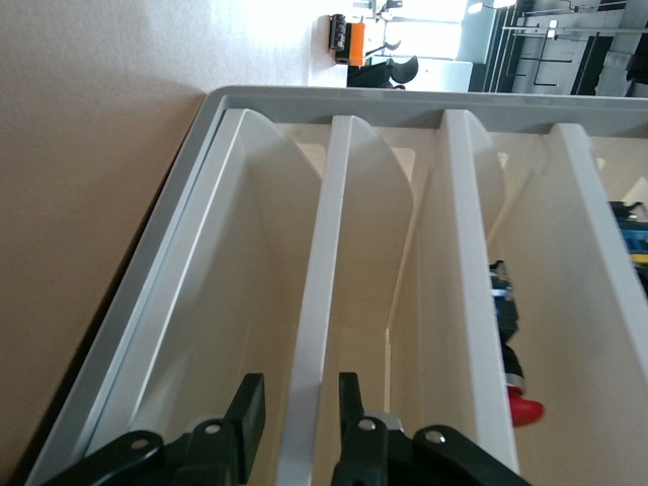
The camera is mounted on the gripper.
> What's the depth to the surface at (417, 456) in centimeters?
~10.6 cm
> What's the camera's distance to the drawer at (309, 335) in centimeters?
~15.9 cm
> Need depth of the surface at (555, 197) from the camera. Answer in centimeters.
~21.9 cm
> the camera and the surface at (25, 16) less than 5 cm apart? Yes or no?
no
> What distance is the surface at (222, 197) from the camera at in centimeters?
~22.0 cm
